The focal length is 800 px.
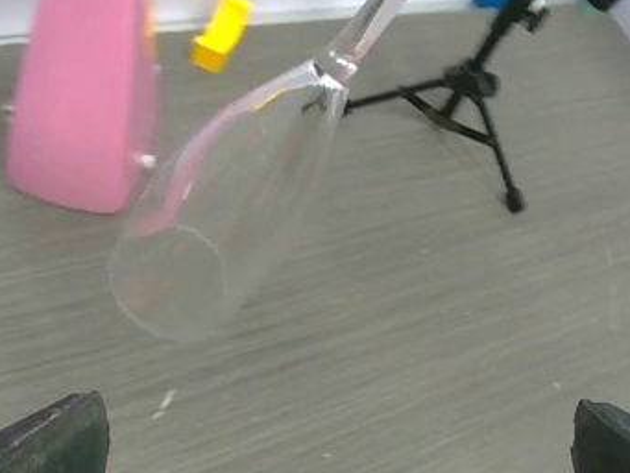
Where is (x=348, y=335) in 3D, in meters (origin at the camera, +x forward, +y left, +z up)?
(0.592, -0.025, -0.074)

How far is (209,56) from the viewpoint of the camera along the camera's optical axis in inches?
27.49

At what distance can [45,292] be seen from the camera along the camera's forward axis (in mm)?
540

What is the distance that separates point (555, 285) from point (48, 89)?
0.432 m

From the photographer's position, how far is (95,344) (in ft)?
1.733

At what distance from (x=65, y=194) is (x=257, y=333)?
0.546ft

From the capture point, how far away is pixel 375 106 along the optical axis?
0.746m

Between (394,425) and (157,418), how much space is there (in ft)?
0.545

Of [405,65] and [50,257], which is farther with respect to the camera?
[405,65]

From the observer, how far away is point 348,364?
577 mm

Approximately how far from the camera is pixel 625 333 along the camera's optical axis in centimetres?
67.8

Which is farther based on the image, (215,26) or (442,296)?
(215,26)

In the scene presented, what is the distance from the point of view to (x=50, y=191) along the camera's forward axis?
572mm

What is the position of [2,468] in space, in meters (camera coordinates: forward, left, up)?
(0.104, 0.041, -0.031)

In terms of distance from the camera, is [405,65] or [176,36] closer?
[176,36]

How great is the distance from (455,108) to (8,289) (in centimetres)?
41.7

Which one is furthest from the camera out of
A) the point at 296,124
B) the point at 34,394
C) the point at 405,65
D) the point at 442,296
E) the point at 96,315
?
the point at 405,65

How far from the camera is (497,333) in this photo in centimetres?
63.5

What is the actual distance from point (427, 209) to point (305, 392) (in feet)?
0.713

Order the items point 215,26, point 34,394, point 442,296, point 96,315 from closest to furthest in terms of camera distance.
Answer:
point 34,394, point 96,315, point 442,296, point 215,26

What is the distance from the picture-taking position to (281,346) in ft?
1.868

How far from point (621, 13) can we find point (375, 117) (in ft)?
1.407

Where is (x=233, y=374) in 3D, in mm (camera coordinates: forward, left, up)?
(545, 55, -95)
